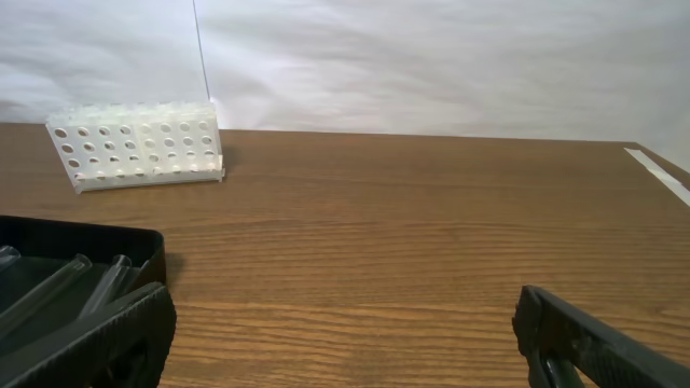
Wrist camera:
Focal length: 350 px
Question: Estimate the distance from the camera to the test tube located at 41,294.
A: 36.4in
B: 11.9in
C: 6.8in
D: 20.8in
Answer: B

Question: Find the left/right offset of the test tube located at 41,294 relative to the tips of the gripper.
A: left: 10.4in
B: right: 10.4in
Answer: A

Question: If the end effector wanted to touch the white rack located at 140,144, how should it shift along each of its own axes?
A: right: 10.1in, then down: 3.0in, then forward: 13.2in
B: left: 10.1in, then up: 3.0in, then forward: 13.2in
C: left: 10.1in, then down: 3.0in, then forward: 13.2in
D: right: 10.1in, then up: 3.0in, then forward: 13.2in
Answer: C

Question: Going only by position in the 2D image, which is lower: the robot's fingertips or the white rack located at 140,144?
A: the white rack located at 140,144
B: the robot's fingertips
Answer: B

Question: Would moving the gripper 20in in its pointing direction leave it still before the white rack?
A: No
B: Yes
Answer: A

